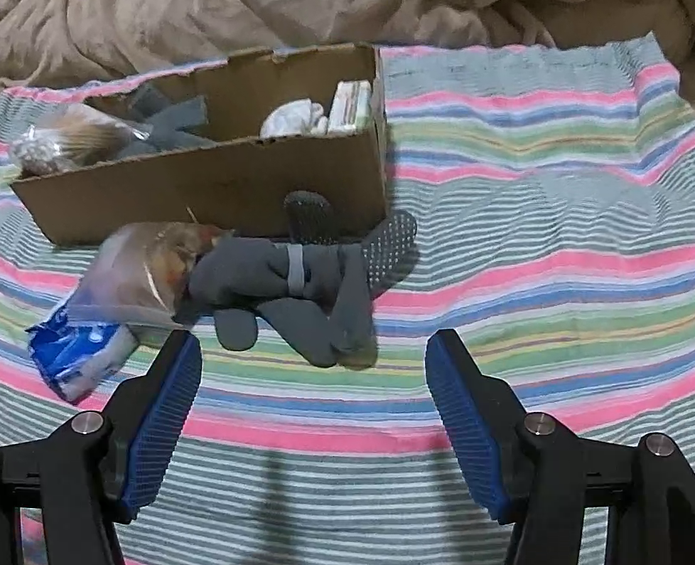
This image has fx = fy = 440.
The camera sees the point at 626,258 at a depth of 0.221 m.
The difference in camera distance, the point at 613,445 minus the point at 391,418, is -0.111 m.
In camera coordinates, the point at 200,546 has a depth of 0.172 m.
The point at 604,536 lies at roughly 0.142 m from the camera.
